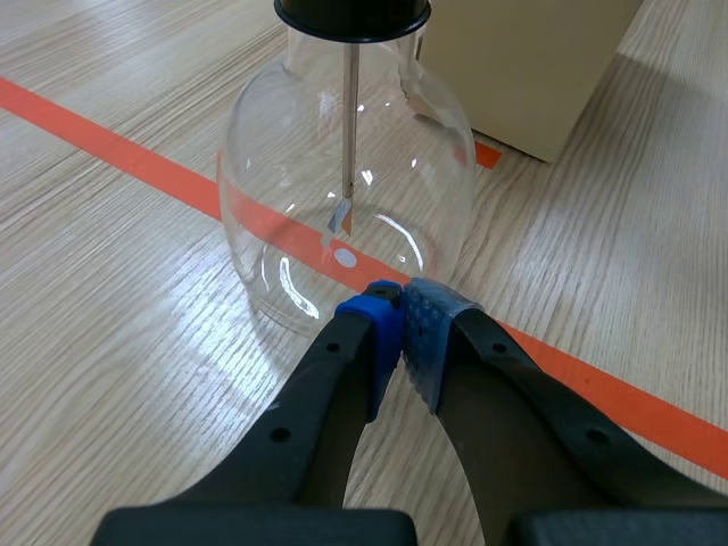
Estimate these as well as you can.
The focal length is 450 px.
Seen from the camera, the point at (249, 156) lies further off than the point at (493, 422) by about 1.7 inches.
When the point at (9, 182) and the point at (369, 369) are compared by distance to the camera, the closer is the point at (369, 369).
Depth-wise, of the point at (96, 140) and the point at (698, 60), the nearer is the point at (96, 140).
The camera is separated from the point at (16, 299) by 7.2 inches.
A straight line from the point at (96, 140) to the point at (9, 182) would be 1.8 inches long.
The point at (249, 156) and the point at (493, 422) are 3.8 inches apart.
